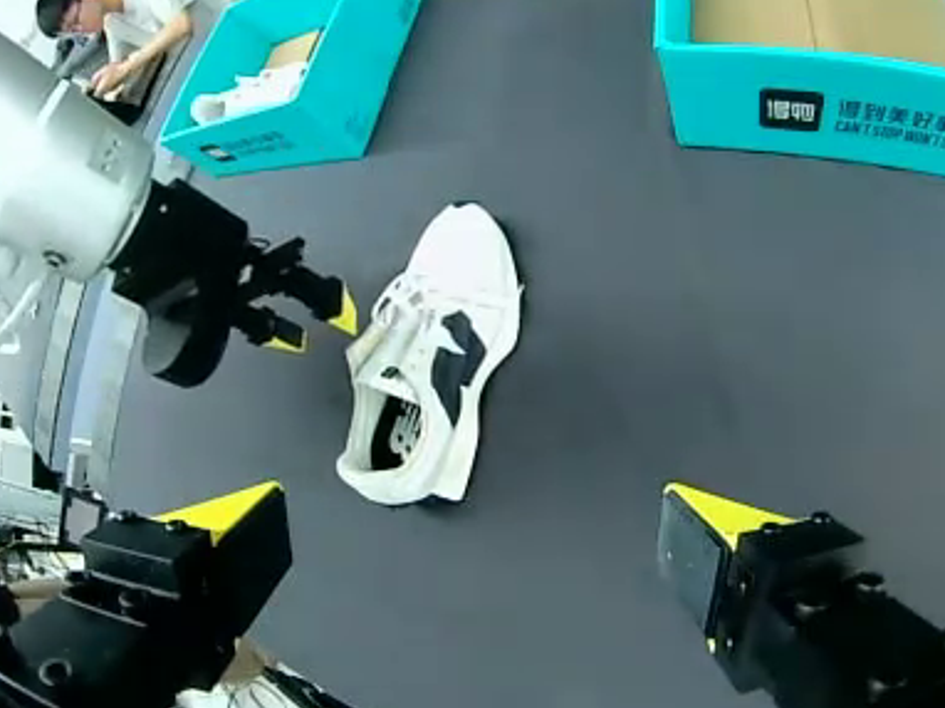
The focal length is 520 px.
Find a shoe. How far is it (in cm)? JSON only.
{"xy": [429, 350], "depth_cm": 42.4}
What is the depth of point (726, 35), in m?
0.464
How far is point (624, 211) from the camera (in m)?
0.474
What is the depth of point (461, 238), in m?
0.484
